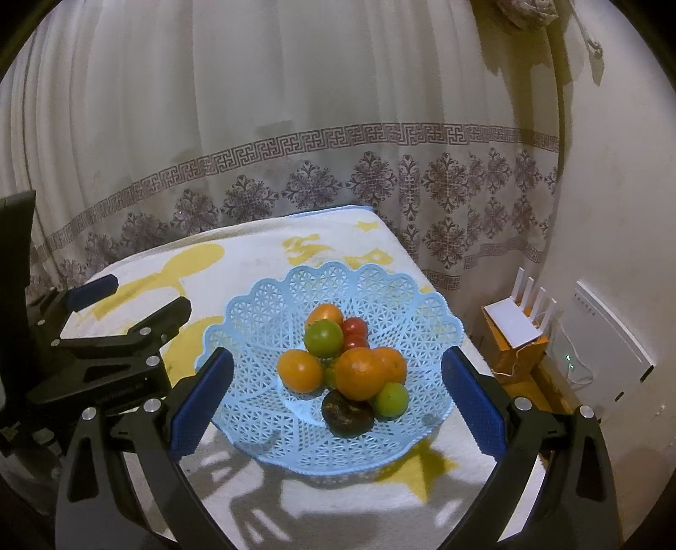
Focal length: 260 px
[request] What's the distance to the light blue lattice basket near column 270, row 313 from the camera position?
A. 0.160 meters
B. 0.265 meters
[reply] B
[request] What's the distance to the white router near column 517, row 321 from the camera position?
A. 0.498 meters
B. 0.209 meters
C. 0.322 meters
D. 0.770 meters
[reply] D
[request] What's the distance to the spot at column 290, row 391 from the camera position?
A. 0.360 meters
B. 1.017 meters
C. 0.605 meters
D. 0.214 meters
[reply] D
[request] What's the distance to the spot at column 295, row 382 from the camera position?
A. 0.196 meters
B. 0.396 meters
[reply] A
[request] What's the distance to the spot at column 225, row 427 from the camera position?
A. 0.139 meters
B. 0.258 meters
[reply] A
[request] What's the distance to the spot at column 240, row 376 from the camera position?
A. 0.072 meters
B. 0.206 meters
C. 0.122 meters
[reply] B
